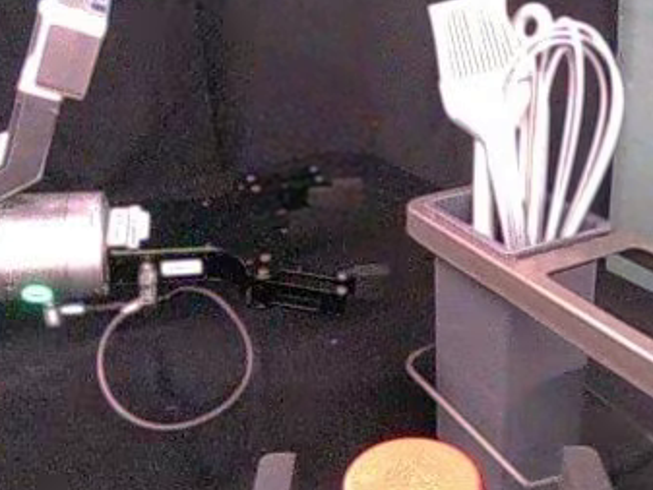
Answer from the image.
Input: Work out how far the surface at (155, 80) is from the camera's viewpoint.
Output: 81 cm.
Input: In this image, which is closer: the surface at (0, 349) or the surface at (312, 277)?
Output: The surface at (312, 277) is closest.
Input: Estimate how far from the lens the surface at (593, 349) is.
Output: The surface at (593, 349) sits about 23 cm away.
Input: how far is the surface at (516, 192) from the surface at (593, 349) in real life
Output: Best guess: 9 cm.
